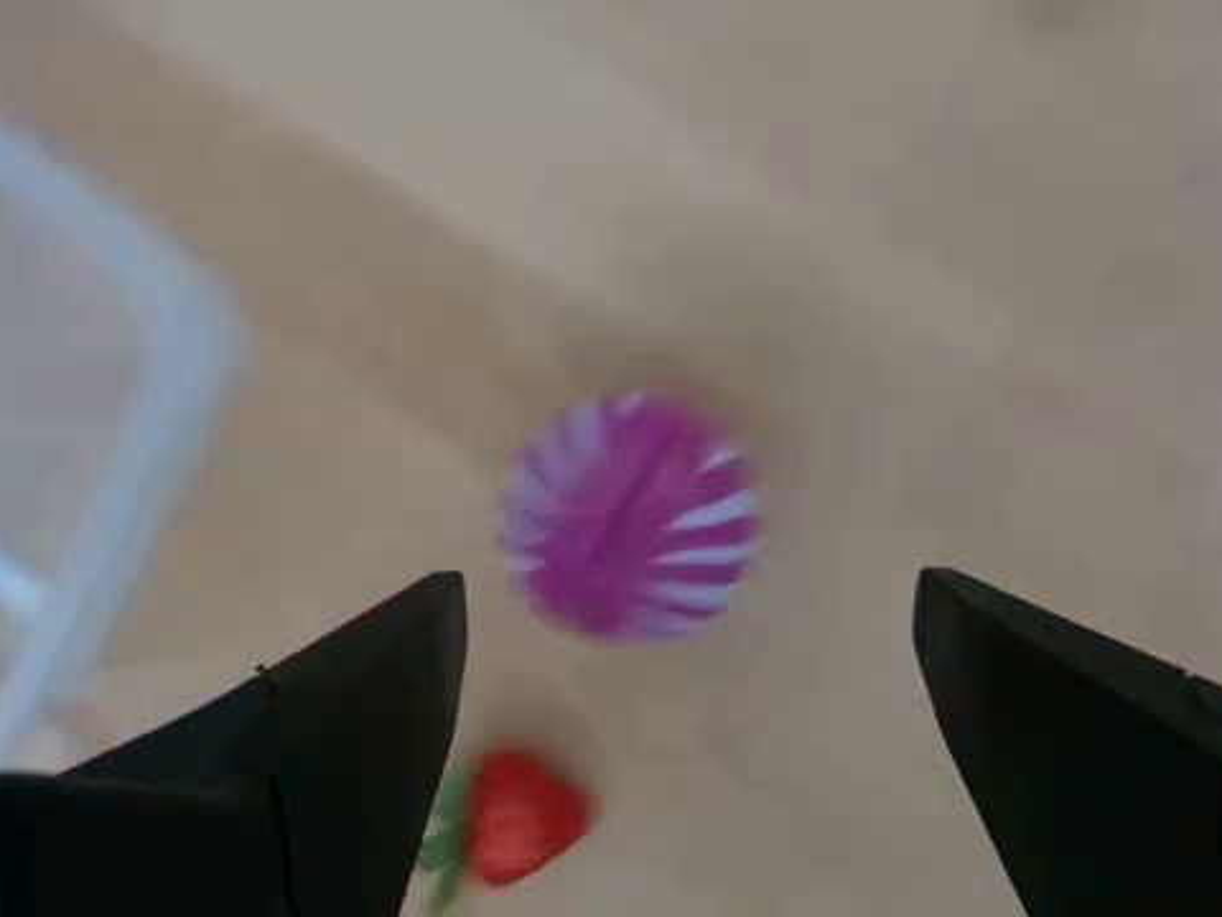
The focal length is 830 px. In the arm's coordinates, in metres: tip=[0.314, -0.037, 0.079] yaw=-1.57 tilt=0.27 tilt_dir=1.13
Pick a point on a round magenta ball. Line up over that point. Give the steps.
Round magenta ball: at (632, 513)
Where the gripper would land: (732, 489)
Offset right in the image ≈ -0.019 m
Offset up in the image ≈ -0.005 m
Image right, in the arm's axes = (cos(yaw), sin(yaw)) = (cos(-1.57), sin(-1.57)) = (0.001, -1.000)
Image up, in the arm's axes = (-sin(yaw), cos(yaw)) = (1.000, 0.001)
Move = offset right × image right + offset up × image up = -0.019 × (0.001, -1.000) + (-0.005) × (1.000, 0.001) = (-0.005, 0.019) m
Target = tip + move = (0.314, -0.037) + (-0.005, 0.019) = (0.309, -0.018) m
Distance to move = √((-0.005)² + 0.019²) = 0.01965 m
Lined up to begin with (within 0.02 m)? 0.01965 < 0.02, so yes
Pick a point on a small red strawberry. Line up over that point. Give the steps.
Small red strawberry: at (525, 813)
Where the gripper would land: (732, 489)
Offset right in the image ≈ -0.046 m
Offset up in the image ≈ -0.085 m
Image right, in the arm's axes = (cos(yaw), sin(yaw)) = (cos(-1.57), sin(-1.57)) = (0.001, -1.000)
Image up, in the arm's axes = (-sin(yaw), cos(yaw)) = (1.000, 0.001)
Move = offset right × image right + offset up × image up = -0.046 × (0.001, -1.000) + (-0.085) × (1.000, 0.001) = (-0.085, 0.046) m
Target = tip + move = (0.314, -0.037) + (-0.085, 0.046) = (0.229, 0.009) m
Distance to move = √((-0.085)² + 0.046²) = 0.097 m
Lined up to begin with (within 0.02 m)? 0.097 ≥ 0.02, so no
